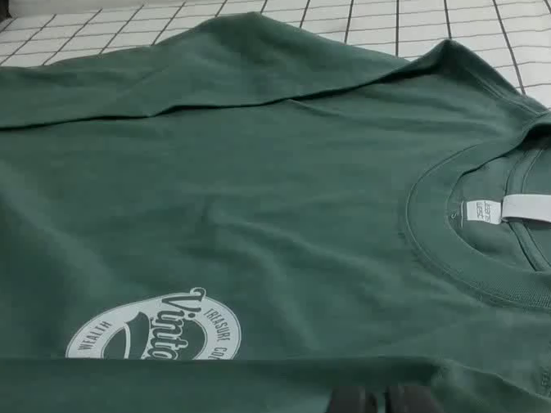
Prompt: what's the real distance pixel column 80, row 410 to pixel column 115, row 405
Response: 1.4 centimeters

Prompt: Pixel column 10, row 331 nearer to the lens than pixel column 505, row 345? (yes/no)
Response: no

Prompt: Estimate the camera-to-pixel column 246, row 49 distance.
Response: 65.7 centimeters

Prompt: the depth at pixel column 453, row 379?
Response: 28.4 centimeters

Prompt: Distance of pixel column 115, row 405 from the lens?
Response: 31.5 centimeters

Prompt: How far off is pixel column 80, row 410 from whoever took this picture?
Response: 31.5 centimeters

